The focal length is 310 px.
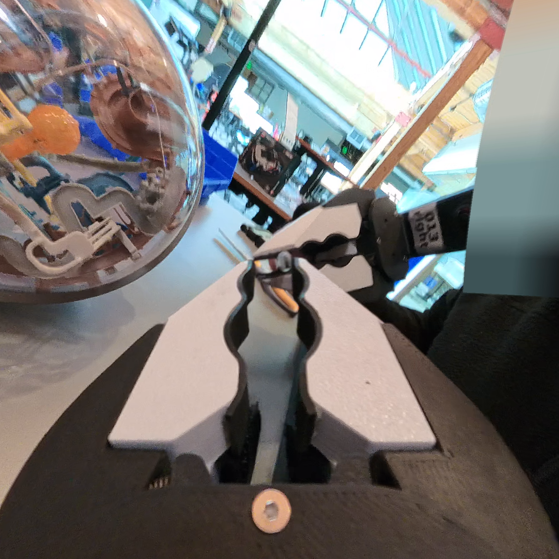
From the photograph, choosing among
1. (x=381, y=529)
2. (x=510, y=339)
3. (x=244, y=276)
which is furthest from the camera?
(x=510, y=339)

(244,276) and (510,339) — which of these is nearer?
(244,276)

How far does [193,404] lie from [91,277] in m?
0.144

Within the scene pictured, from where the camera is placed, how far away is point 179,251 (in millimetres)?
417

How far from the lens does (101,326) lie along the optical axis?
0.240 meters

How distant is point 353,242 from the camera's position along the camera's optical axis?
261mm

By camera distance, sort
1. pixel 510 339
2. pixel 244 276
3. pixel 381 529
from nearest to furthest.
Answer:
1. pixel 381 529
2. pixel 244 276
3. pixel 510 339

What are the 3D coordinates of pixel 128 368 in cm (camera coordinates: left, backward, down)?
(3.8, -7.8, 2.3)

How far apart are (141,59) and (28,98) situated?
7.0 centimetres

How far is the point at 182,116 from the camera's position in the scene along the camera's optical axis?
195 millimetres

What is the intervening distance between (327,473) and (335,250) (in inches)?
6.88

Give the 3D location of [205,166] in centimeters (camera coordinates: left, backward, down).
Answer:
(15.8, -68.7, -24.0)

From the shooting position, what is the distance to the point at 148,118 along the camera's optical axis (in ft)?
0.593

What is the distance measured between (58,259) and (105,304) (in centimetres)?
10.7

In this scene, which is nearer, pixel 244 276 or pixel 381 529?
pixel 381 529

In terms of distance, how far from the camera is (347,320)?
95 mm

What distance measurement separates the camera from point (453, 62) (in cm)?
434.0

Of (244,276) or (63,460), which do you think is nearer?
(63,460)

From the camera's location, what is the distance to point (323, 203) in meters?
0.221

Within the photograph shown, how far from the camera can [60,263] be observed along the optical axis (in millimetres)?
163

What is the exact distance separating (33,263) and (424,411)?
18.2 centimetres

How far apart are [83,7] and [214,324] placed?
16.9 cm

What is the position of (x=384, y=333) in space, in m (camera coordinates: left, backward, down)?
(-0.031, -0.090, 0.016)
